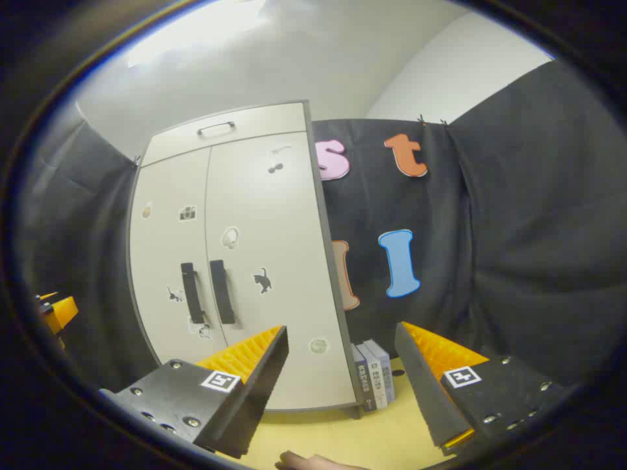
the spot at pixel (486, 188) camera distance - 68.1 cm.
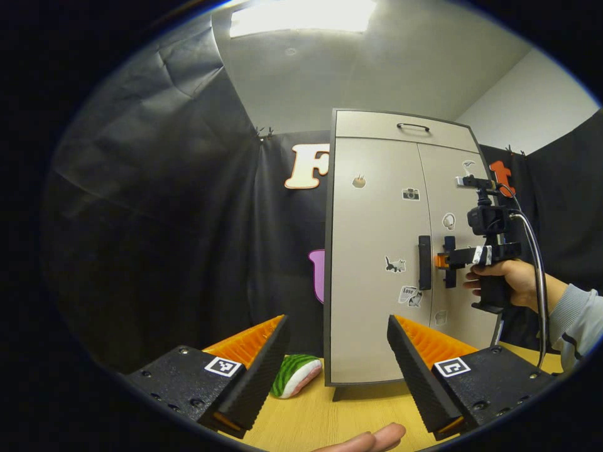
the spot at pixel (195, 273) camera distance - 57.3 cm.
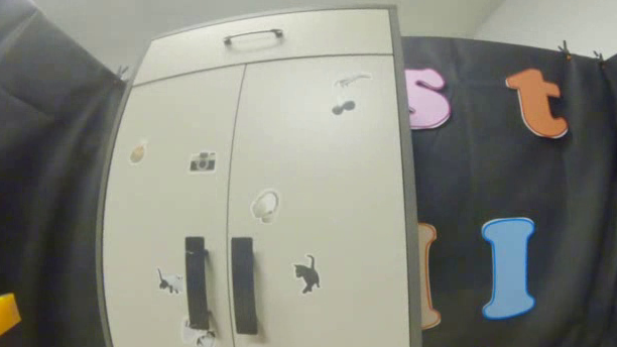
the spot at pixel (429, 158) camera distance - 87.1 cm.
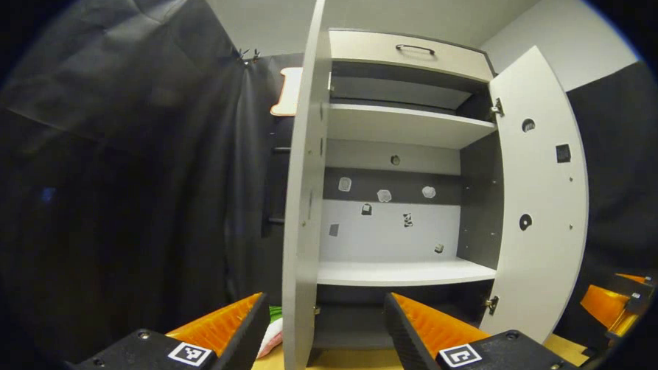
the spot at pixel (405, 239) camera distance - 76.2 cm.
